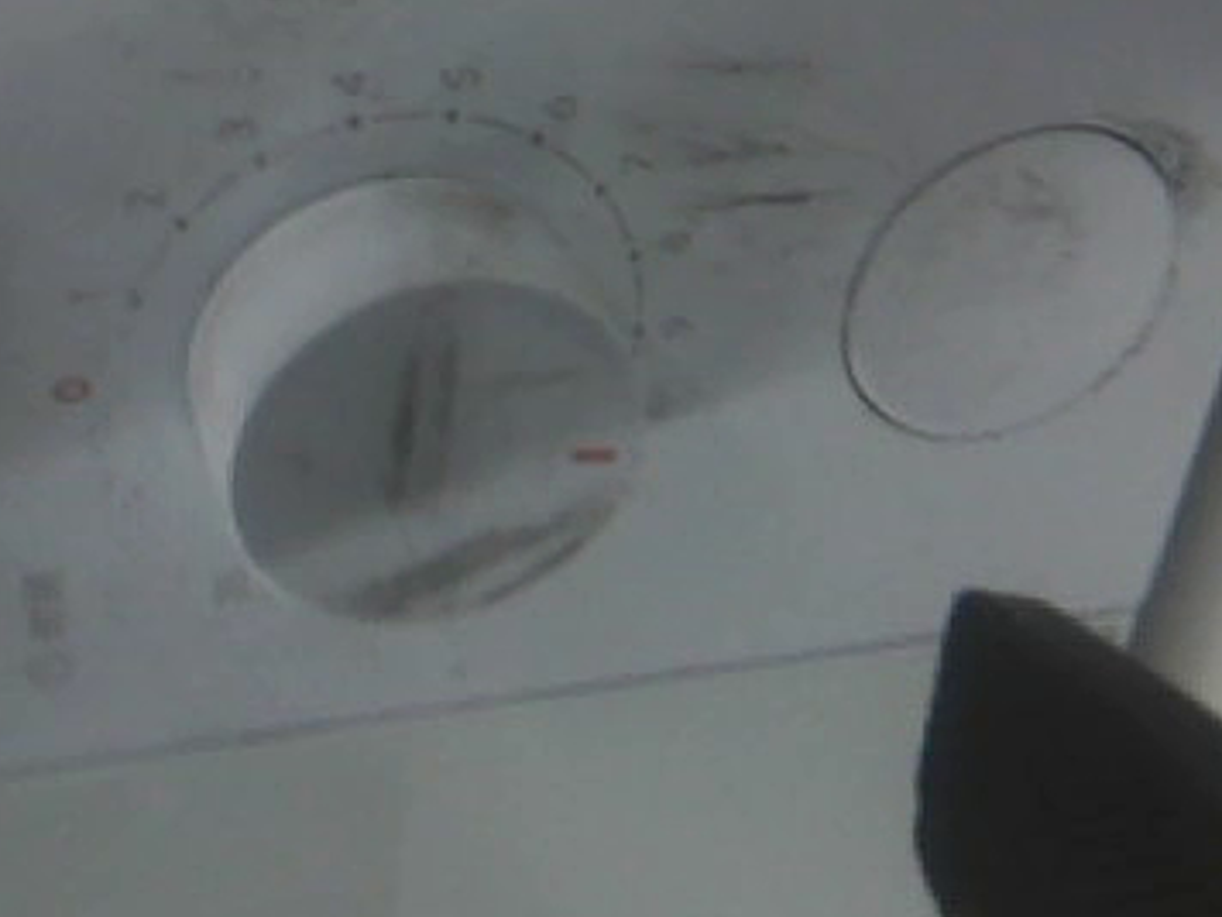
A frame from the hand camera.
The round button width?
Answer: Best guess: 1.4 inches.
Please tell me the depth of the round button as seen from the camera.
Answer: About 6.6 inches.
